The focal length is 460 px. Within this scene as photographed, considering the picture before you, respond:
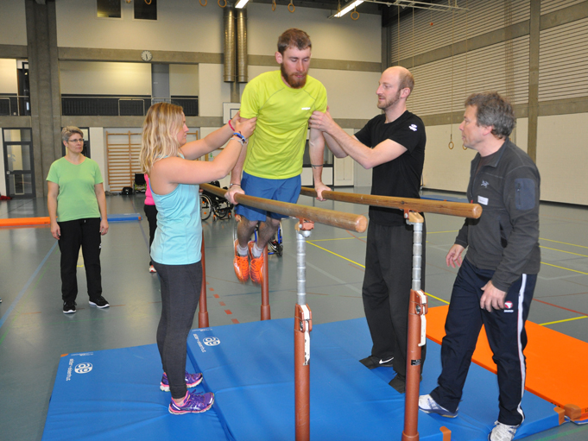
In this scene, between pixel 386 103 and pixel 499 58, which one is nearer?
pixel 386 103

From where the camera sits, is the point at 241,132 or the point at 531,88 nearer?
the point at 241,132

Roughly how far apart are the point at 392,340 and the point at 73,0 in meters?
19.8

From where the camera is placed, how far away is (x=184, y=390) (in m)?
2.65

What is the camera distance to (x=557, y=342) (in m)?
3.68

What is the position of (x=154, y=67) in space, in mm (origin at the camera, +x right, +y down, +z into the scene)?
(-6508, -7160, 21875)

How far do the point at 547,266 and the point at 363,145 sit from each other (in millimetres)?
5200

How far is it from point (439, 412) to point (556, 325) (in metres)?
2.37

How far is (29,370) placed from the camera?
355 cm

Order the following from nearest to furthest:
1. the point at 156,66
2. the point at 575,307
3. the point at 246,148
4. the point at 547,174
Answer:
the point at 246,148, the point at 575,307, the point at 547,174, the point at 156,66

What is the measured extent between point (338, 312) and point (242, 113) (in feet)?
8.65

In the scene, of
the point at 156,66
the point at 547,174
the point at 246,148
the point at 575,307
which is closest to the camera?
the point at 246,148

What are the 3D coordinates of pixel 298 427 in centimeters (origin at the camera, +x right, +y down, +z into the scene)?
(2, 91, 204)

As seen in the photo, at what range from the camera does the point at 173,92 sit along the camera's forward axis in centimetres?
2187

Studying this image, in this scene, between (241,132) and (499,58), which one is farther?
(499,58)

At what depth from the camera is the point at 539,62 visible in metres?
14.5

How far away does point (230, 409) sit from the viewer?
8.40 feet

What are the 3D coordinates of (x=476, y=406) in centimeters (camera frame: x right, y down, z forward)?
(108, 110, 273)

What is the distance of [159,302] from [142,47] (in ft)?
53.8

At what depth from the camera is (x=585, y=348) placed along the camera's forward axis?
355cm

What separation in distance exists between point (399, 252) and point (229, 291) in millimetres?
3249

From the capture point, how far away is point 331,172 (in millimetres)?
22142

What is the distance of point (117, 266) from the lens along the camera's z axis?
277 inches
